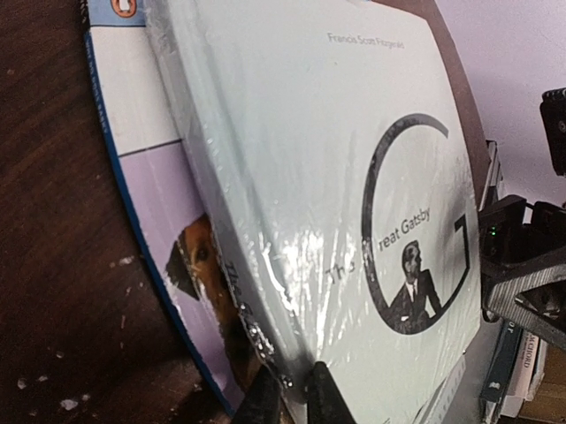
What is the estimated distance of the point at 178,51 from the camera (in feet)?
0.217

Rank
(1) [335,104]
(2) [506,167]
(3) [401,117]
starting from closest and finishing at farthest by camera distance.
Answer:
(1) [335,104], (3) [401,117], (2) [506,167]

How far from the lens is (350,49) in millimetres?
101

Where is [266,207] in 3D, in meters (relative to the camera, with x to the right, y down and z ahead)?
(-0.007, -0.004, 0.081)

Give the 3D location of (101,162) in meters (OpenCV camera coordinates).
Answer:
(-0.052, -0.016, 0.070)

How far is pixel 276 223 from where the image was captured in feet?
0.271

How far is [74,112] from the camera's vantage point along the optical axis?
64mm

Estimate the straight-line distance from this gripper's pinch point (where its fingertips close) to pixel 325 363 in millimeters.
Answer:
12

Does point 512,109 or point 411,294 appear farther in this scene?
point 512,109

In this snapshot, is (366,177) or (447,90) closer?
(366,177)

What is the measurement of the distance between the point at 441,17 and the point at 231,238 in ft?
1.299

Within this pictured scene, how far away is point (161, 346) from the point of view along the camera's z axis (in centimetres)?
8.0

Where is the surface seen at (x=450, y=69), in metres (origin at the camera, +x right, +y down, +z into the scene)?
(0.181, -0.171, 0.274)

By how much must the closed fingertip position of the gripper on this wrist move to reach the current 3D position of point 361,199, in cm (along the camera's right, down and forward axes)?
(2.4, -6.1, 1.0)

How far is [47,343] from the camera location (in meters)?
0.058

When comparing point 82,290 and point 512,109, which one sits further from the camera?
point 512,109

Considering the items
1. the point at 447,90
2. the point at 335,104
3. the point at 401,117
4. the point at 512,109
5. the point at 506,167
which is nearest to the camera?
the point at 335,104

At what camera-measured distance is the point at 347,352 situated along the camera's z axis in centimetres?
10.0

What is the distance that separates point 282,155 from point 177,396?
0.084 m

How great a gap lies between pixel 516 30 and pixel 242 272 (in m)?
0.474

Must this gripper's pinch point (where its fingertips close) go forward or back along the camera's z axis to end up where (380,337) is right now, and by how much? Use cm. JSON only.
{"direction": "forward", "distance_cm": 1.9}

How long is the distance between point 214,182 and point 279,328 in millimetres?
45

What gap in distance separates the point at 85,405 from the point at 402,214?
135mm

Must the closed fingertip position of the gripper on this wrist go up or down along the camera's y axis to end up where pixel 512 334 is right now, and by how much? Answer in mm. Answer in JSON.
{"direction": "down", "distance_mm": 164}

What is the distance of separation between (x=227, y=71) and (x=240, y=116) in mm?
13

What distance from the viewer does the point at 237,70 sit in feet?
0.243

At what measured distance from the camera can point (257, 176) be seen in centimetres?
7.9
